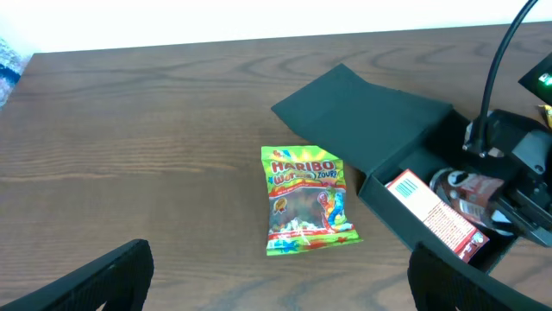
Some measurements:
<question>What's the grasp width for the Haribo bag? Roughly is fine.</question>
<answer>12 cm</answer>
